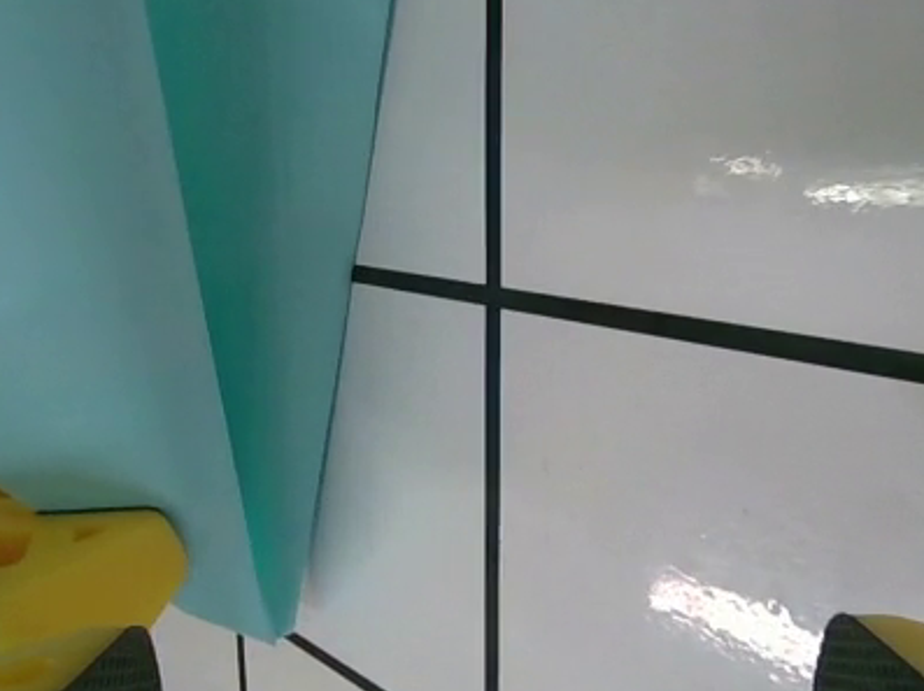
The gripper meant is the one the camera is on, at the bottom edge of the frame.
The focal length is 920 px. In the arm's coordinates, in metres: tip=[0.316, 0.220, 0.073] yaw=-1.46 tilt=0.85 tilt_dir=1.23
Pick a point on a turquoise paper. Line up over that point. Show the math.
Turquoise paper: pixel (103, 343)
Spot straight below the gripper: (784, 519)
Error right in the picture ~ -0.088 m
Error up in the picture ~ 0.026 m
Picture right, in the arm's axes = (cos(yaw), sin(yaw)) = (cos(-1.46), sin(-1.46)) = (0.111, -0.994)
Picture up, in the arm's axes = (-sin(yaw), cos(yaw)) = (0.994, 0.111)
Move = error right * picture right + error up * picture up = -0.088 * (0.111, -0.994) + 0.026 * (0.994, 0.111) = (0.016, 0.090) m
Target = tip + move = (0.316, 0.220) + (0.016, 0.090) = (0.332, 0.310) m
Distance to move = sqrt(0.016**2 + 0.090**2) = 0.091 m
Lined up already (within 0.02 m)? 0.091 >= 0.02, so no
